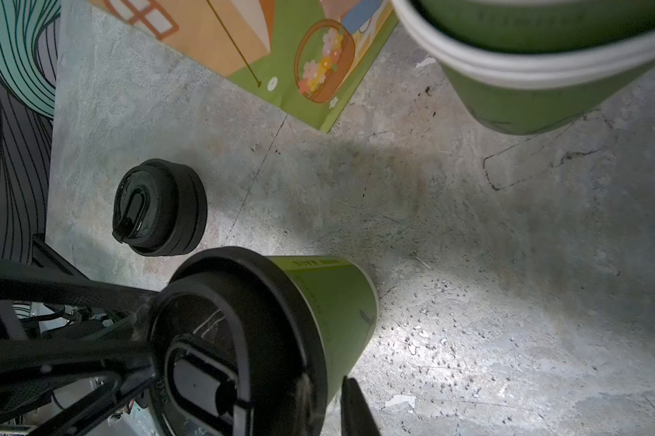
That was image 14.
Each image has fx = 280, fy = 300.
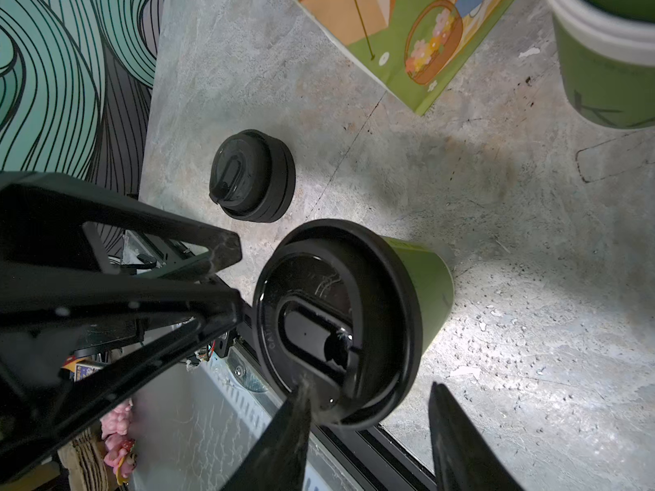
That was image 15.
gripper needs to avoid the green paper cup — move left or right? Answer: Left
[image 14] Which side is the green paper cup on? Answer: Right
